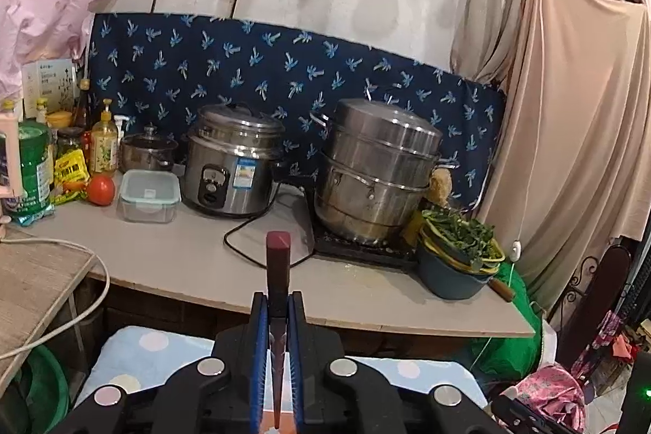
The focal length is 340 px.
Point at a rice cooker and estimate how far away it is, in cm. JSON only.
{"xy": [230, 165], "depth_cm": 78.5}
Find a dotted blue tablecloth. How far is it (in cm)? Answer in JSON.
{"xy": [145, 351], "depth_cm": 47.5}
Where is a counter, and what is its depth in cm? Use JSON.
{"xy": [189, 253], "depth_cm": 68.6}
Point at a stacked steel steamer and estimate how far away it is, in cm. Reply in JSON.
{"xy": [373, 170], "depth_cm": 71.9}
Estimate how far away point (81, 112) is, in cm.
84.6
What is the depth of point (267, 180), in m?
0.877
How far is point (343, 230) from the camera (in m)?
0.799
